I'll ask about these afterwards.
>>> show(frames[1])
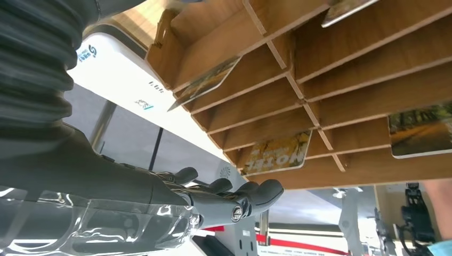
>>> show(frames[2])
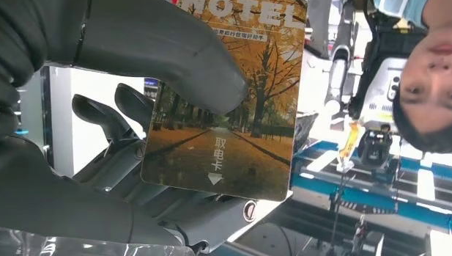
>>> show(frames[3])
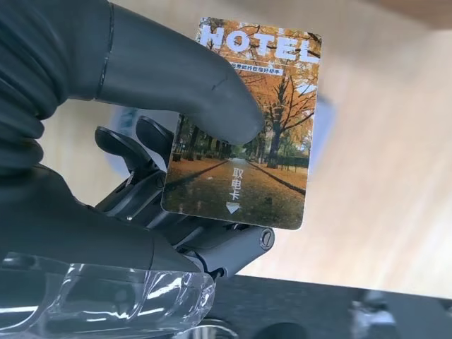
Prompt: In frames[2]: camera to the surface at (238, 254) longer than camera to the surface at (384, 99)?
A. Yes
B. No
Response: A

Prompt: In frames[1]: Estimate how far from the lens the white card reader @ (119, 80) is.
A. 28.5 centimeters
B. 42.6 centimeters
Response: A

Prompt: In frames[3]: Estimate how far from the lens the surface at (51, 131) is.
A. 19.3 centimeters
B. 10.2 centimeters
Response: A

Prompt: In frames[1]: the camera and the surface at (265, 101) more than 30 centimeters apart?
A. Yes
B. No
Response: B

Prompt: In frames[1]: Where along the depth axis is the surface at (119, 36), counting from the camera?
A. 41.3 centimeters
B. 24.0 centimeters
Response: B

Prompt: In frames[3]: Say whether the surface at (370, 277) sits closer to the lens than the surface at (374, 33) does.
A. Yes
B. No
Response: B

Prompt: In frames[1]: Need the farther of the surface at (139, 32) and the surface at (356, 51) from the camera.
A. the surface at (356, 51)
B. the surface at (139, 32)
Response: B

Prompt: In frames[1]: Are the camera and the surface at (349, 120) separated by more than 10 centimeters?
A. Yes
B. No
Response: A

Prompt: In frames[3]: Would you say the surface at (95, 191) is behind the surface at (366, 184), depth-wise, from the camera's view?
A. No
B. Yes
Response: A

